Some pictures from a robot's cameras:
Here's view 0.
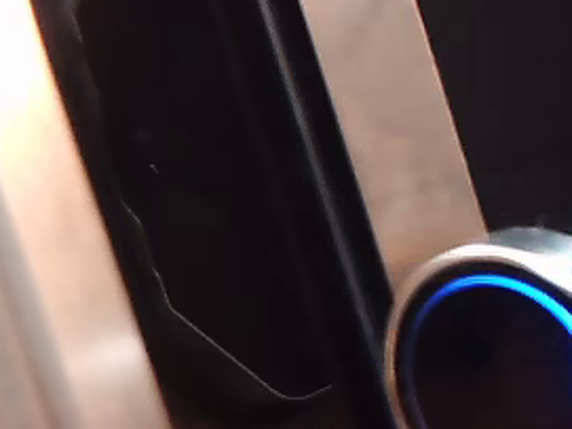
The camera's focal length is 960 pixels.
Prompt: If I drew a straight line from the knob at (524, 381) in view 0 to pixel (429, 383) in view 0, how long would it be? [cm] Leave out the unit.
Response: 2.0

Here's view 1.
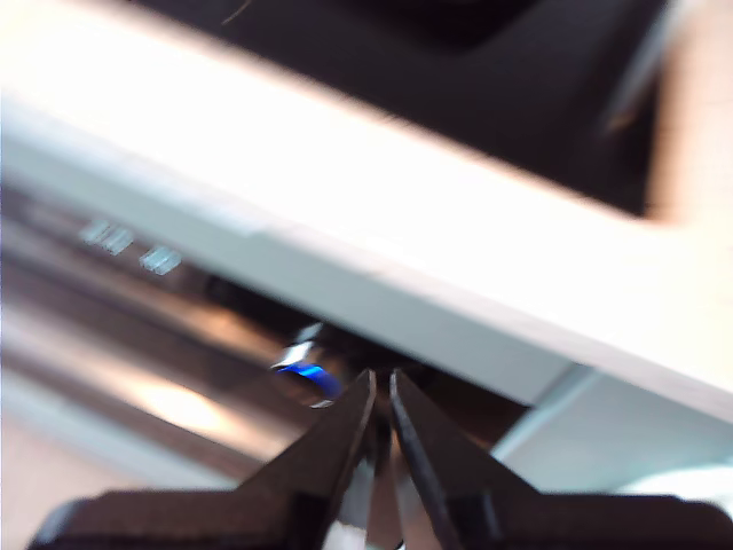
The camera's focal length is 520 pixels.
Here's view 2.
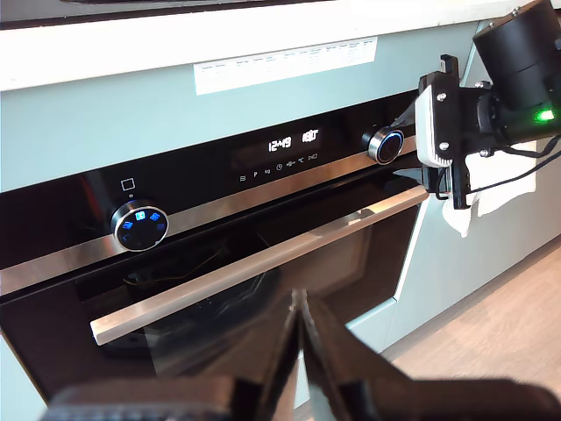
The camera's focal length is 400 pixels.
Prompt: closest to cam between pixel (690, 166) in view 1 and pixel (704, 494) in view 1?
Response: pixel (690, 166) in view 1

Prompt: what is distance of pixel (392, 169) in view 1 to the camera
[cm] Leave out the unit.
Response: 22.1

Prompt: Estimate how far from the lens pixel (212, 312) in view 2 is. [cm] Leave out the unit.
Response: 53.9

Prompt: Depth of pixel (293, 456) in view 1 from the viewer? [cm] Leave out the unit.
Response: 8.8

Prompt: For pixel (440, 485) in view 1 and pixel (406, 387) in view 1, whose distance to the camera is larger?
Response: pixel (406, 387) in view 1

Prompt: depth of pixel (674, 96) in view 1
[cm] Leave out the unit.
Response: 26.5

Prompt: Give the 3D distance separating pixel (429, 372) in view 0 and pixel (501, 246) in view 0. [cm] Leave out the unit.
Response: 2.9

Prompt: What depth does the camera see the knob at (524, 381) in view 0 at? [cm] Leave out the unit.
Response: 15.8

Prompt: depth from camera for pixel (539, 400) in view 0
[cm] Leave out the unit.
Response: 15.6

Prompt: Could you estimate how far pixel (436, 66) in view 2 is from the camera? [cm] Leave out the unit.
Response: 52.3

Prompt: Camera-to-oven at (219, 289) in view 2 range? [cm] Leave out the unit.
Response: 46.9

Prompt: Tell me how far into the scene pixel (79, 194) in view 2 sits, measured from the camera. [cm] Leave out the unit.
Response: 35.1

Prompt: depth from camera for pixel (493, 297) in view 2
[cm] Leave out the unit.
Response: 125.2

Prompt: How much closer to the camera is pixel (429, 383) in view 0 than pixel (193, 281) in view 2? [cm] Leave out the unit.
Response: 28.8

